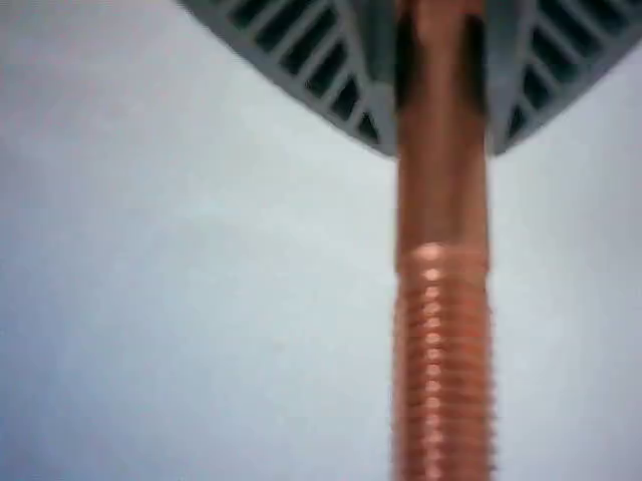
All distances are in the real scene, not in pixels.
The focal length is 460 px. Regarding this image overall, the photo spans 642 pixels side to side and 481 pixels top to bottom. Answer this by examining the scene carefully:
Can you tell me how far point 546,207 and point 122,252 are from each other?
17.2 centimetres

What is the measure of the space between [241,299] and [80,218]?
0.238 feet

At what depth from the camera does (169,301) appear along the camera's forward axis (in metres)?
0.201

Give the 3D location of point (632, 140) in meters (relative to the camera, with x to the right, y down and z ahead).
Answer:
(0.120, -0.035, 0.169)

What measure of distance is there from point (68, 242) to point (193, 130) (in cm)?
7.2

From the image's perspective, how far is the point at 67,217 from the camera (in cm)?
18.1

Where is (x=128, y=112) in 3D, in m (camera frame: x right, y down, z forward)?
(-0.065, -0.044, 0.163)

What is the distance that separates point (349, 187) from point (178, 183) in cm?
6.6

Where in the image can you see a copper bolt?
(441, 300)

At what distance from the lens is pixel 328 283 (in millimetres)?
198

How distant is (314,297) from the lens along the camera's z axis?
202 mm

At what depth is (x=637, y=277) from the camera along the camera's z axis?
197 millimetres

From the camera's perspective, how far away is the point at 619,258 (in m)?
0.193

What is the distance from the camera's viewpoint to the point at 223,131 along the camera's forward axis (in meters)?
0.167

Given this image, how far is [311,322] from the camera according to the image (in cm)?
20.8
